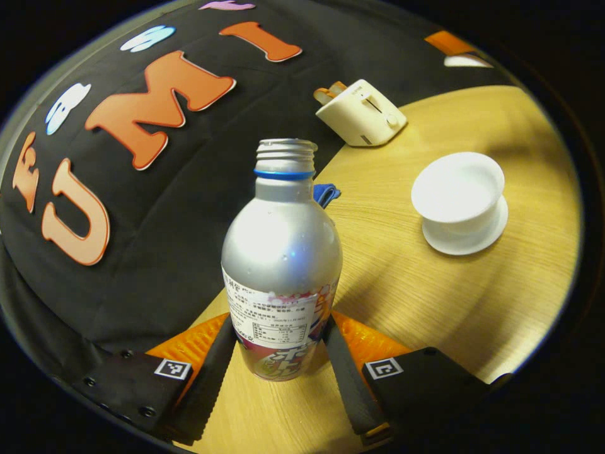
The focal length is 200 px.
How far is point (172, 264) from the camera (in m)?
0.459
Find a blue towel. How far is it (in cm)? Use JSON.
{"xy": [326, 193], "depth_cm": 36.9}
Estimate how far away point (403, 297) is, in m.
0.130
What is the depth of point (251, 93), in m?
0.395
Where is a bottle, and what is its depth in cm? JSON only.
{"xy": [282, 250], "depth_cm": 7.8}
